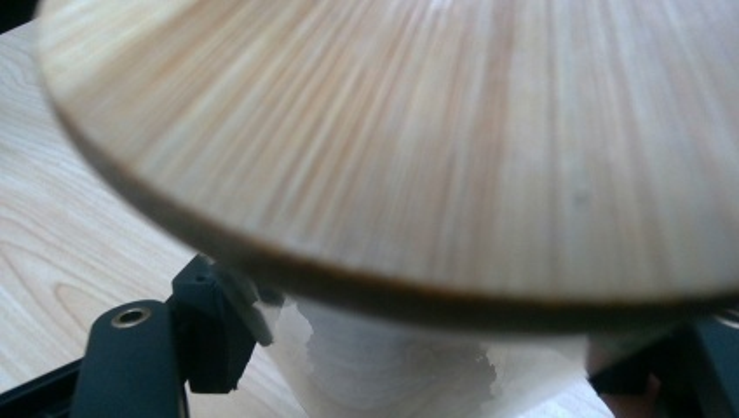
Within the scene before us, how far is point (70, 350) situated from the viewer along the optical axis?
166 millimetres

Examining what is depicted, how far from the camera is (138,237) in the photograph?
7.92 inches

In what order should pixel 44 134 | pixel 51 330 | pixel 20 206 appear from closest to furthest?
pixel 51 330, pixel 20 206, pixel 44 134

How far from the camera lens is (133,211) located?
0.209 meters

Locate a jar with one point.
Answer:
(384, 366)

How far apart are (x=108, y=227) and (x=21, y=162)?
0.090m

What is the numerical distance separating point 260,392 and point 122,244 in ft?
0.367

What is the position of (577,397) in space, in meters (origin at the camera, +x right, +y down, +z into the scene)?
(0.084, 0.075, 0.150)

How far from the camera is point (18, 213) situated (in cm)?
21.2

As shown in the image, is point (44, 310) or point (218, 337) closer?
point (218, 337)

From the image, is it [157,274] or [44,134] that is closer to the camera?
[157,274]

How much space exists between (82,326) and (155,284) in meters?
0.034

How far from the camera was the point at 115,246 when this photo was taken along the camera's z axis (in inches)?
7.80

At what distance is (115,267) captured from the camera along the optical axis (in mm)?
191

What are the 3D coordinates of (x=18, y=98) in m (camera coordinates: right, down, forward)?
(-0.254, -0.081, 0.273)

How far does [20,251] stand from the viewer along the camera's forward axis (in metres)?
0.197

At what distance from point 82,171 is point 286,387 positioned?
187 millimetres

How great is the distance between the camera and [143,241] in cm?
20.0
